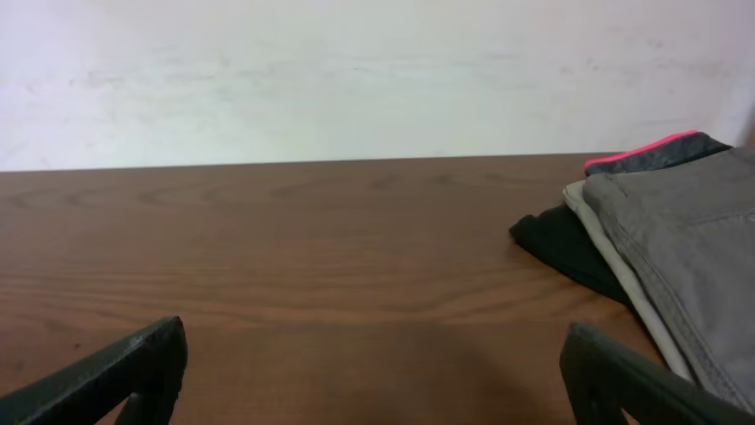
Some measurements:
<question>How far from the tips of my gripper is the grey cloth @ 675,211?
(1) 17.1 inches
(2) 32.4 inches</question>
<answer>1</answer>
